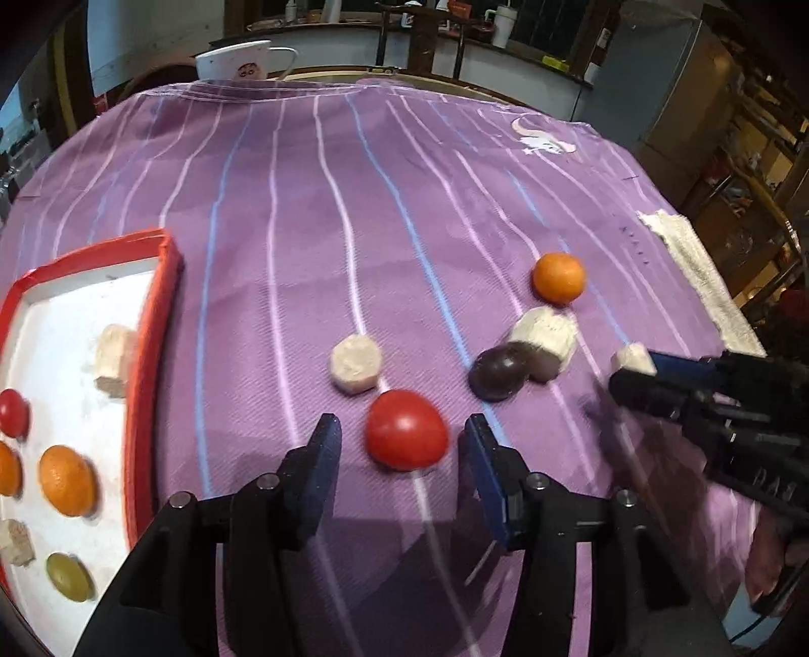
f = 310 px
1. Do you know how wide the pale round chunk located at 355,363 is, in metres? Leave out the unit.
0.021
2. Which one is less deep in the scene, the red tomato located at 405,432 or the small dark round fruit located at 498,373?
red tomato
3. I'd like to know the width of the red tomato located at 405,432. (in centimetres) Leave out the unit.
3.1
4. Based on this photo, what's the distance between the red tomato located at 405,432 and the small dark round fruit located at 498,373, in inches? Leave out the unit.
2.0
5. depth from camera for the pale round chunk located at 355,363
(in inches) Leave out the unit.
4.9
